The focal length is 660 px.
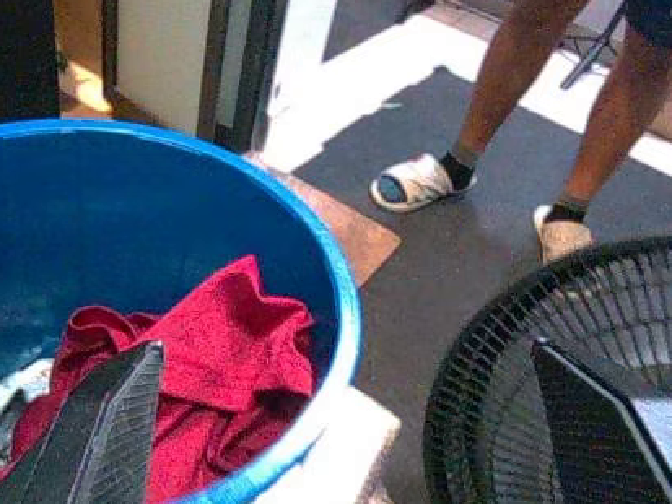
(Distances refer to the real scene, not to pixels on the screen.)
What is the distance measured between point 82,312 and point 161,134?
0.144 m

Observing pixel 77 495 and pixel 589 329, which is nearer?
pixel 77 495

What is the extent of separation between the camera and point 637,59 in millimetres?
1181

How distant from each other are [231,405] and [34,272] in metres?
0.236

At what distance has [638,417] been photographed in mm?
85

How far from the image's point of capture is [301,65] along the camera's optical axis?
4.678 feet

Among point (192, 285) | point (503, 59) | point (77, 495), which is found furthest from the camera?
point (503, 59)

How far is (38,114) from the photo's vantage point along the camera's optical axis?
0.525m

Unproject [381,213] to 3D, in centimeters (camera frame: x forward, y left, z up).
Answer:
(137.6, -9.0, 7.6)

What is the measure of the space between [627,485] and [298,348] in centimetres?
32.8

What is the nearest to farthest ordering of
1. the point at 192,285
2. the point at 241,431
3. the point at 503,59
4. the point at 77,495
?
the point at 77,495 → the point at 241,431 → the point at 192,285 → the point at 503,59

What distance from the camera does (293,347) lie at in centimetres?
39.6

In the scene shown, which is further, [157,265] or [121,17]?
[121,17]

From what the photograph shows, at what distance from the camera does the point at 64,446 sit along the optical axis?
0.078 metres

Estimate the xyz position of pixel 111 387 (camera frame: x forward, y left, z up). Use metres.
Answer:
(0.090, 0.032, -0.019)

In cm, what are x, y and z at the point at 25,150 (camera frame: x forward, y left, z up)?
(45.2, 21.9, 7.1)

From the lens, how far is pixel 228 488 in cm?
29.1

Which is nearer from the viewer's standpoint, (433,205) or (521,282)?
(521,282)

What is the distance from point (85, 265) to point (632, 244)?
1.333 ft

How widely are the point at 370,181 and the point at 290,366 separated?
3.598 feet

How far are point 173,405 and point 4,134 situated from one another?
22.2 centimetres

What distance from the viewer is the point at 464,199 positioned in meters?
1.484

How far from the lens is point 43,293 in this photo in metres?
0.543
